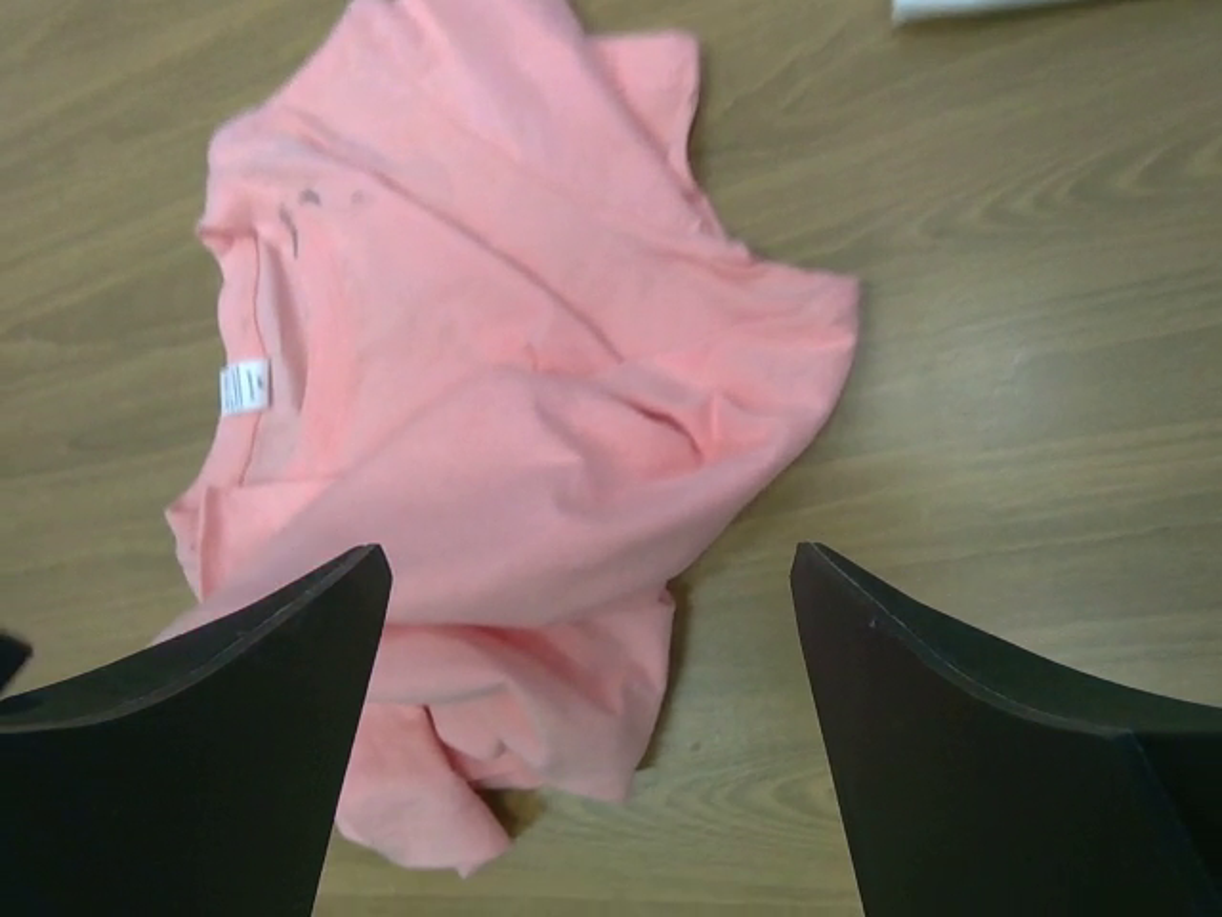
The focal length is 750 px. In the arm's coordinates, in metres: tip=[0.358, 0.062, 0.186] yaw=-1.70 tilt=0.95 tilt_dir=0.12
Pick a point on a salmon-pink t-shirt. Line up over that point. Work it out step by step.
Salmon-pink t-shirt: at (531, 381)
Going straight down, the gripper lands at: (714, 528)
Gap right in the image ~ -0.070 m
Gap up in the image ~ 0.056 m
Image right, in the arm's axes = (cos(yaw), sin(yaw)) = (cos(-1.70), sin(-1.70)) = (-0.129, -0.992)
Image up, in the arm's axes = (-sin(yaw), cos(yaw)) = (0.992, -0.129)
Move = gap right * image right + gap up * image up = -0.070 * (-0.129, -0.992) + 0.056 * (0.992, -0.129) = (0.065, 0.062) m
New position = tip + move = (0.358, 0.062) + (0.065, 0.062) = (0.423, 0.124) m
Length of the move = sqrt(0.065**2 + 0.062**2) = 0.090 m
Lined up already (within 0.02 m)? 0.090 >= 0.02, so no
